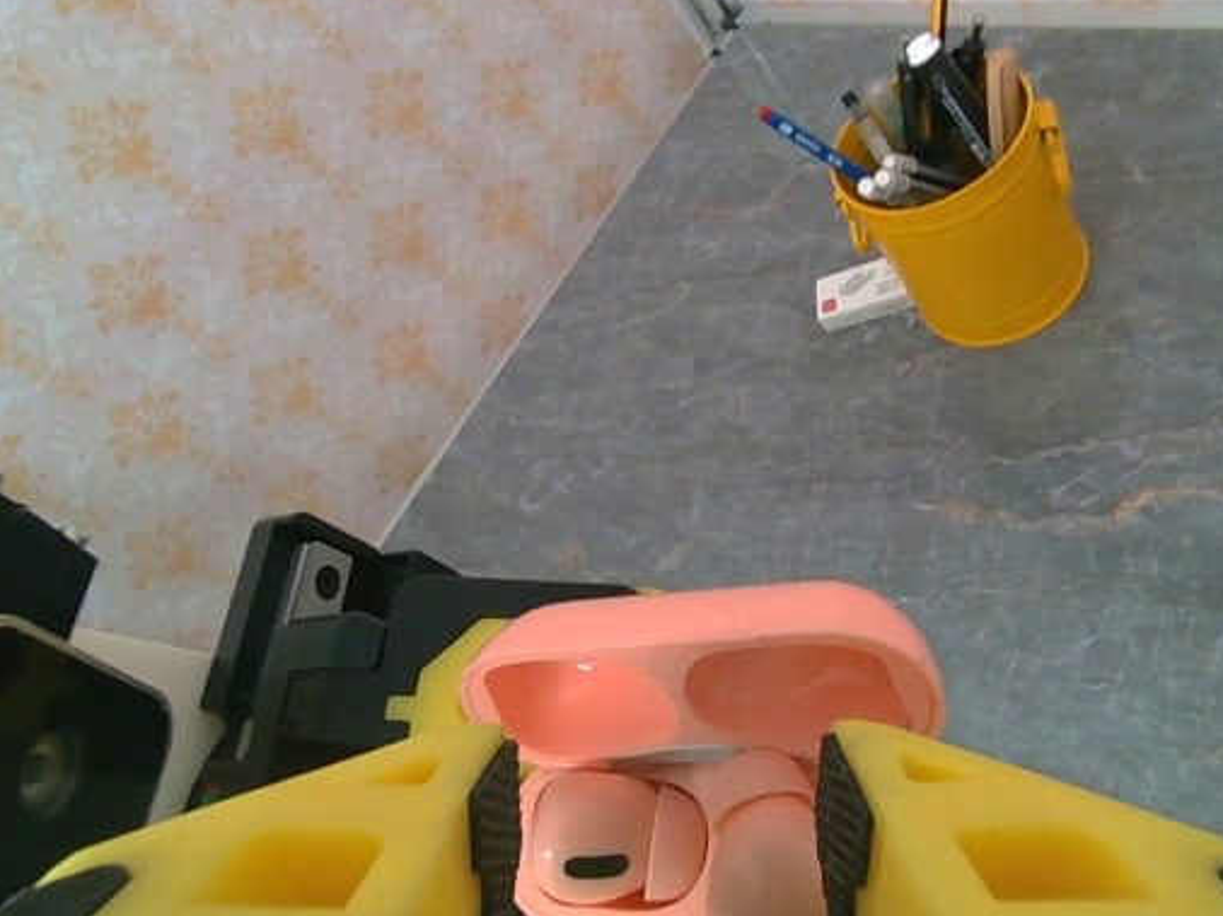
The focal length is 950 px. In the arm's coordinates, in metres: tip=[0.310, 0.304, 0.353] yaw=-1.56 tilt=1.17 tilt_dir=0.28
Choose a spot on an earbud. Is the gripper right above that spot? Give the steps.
Earbud: at (615, 837)
Where the gripper would land: (781, 815)
Offset right in the image ≈ -0.021 m
Offset up in the image ≈ -0.001 m
Image right, in the arm's axes = (cos(yaw), sin(yaw)) = (cos(-1.56), sin(-1.56)) = (0.011, -1.000)
Image up, in the arm's axes = (-sin(yaw), cos(yaw)) = (1.000, 0.011)
Move = offset right × image right + offset up × image up = -0.021 × (0.011, -1.000) + (-0.001) × (1.000, 0.011) = (-0.001, 0.021) m
New position = tip + move = (0.310, 0.304) + (-0.001, 0.021) = (0.309, 0.325) m
Distance to move = √((-0.001)² + 0.021²) = 0.021 m
Lined up (within 0.02 m)? 0.021 ≥ 0.02, so no
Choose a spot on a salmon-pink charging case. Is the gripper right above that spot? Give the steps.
Salmon-pink charging case: at (610, 682)
Where the gripper would land: (781, 815)
Offset right in the image ≈ -0.015 m
Offset up in the image ≈ 0.014 m
Image right, in the arm's axes = (cos(yaw), sin(yaw)) = (cos(-1.56), sin(-1.56)) = (0.011, -1.000)
Image up, in the arm's axes = (-sin(yaw), cos(yaw)) = (1.000, 0.011)
Move = offset right × image right + offset up × image up = -0.015 × (0.011, -1.000) + 0.014 × (1.000, 0.011) = (0.014, 0.015) m
New position = tip + move = (0.310, 0.304) + (0.014, 0.015) = (0.324, 0.319) m
Distance to move = √(0.014² + 0.015²) = 0.021 m
Lined up (within 0.02 m)? 0.021 ≥ 0.02, so no
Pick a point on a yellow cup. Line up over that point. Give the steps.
Yellow cup: at (989, 259)
Where the gripper would land: (781, 815)
Offset right in the image ≈ 0.011 m
Offset up in the image ≈ 0.293 m
Image right, in the arm's axes = (cos(yaw), sin(yaw)) = (cos(-1.56), sin(-1.56)) = (0.011, -1.000)
Image up, in the arm's axes = (-sin(yaw), cos(yaw)) = (1.000, 0.011)
Move = offset right × image right + offset up × image up = 0.011 × (0.011, -1.000) + 0.293 × (1.000, 0.011) = (0.293, -0.008) m
New position = tip + move = (0.310, 0.304) + (0.293, -0.008) = (0.603, 0.296) m
Distance to move = √(0.293² + (-0.008)²) = 0.293 m
Lined up already (within 0.02 m)? 0.293 ≥ 0.02, so no
